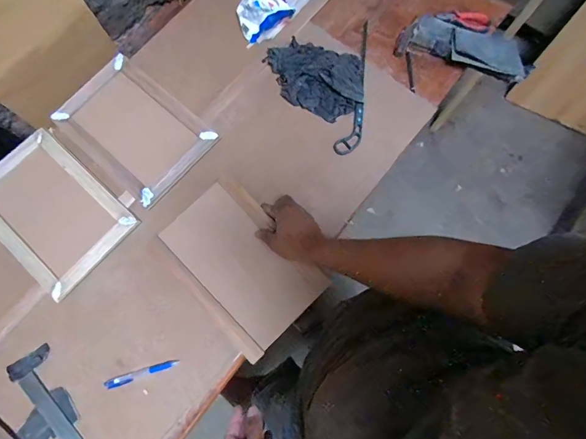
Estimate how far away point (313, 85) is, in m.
0.728
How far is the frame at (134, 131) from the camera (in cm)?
74.8
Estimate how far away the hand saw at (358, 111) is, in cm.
75.6
